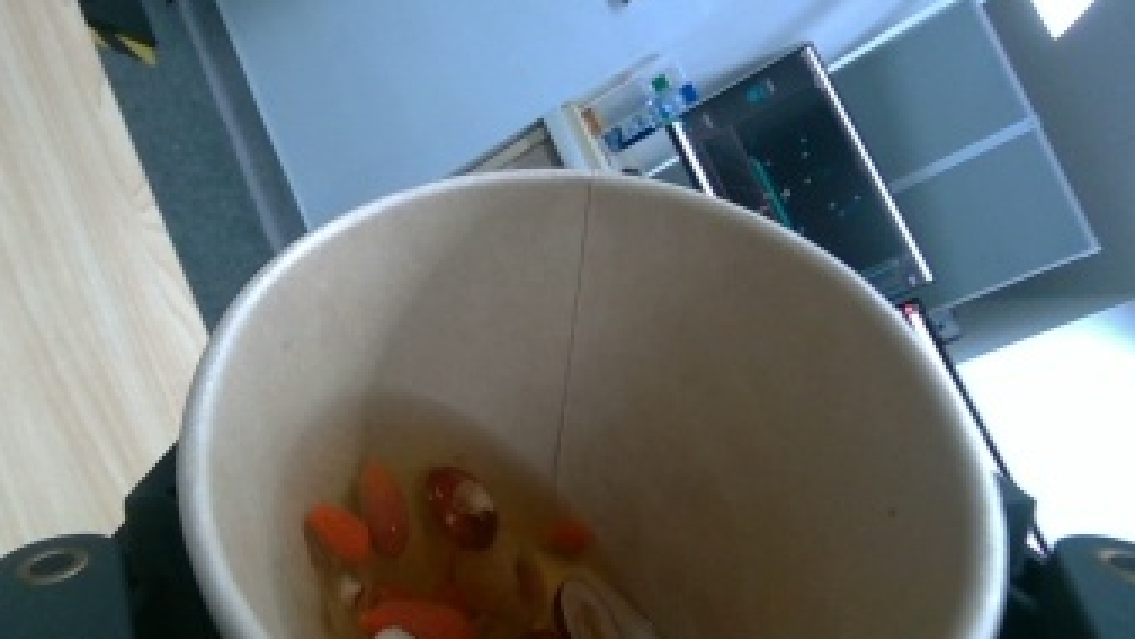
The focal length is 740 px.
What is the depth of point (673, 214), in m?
0.096
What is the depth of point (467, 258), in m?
0.100
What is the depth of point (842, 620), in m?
0.080
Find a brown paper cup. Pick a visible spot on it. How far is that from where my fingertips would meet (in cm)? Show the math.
Where the fingertips would meet: pixel (535, 408), depth ≈ 11.2 cm
Brown paper cup: pixel (565, 329), depth ≈ 11.2 cm
Ahead = object depth - fingertip depth = 11.2 - 11.2 = 0.0 cm
Right of the fingertips ≈ 0.5 cm
Down from the fingertips ≈ -1.2 cm
Distance = √(ahead² + right² + down²) = √(0.0² + 0.5² + (-1.2)²) = 1.3 cm
